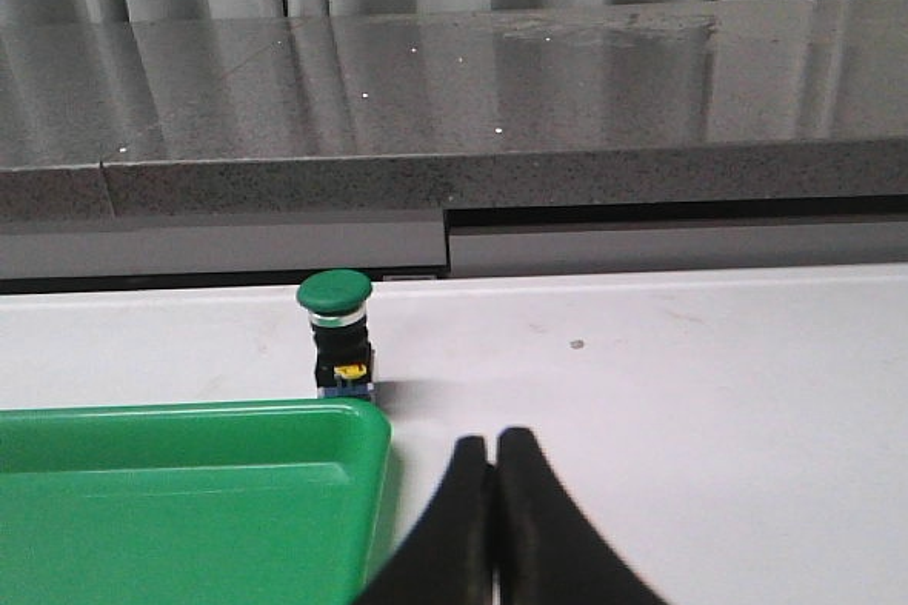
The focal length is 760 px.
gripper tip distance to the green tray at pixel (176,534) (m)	0.287
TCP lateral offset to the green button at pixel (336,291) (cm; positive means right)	-8.3
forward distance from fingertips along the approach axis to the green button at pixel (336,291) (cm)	26.4
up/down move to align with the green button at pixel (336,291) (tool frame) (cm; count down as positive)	7.0
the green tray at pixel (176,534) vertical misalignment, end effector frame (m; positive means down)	0.160
